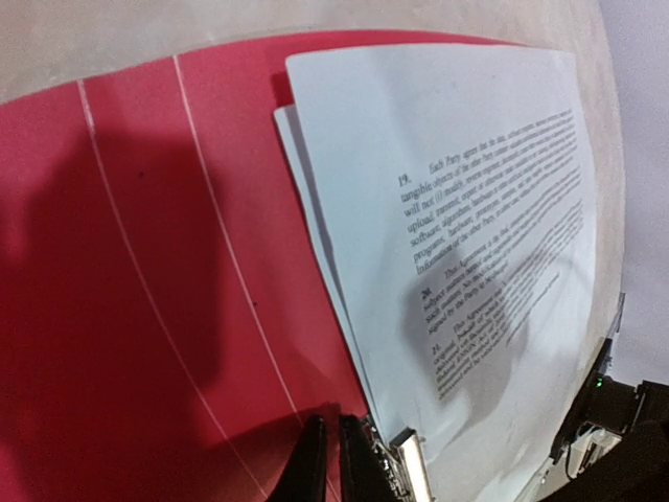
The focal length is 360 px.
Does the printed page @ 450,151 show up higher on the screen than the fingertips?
yes

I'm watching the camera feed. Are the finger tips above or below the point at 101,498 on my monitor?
above

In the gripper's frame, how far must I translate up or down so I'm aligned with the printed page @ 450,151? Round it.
7 centimetres up

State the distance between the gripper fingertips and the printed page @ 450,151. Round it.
about 9 centimetres

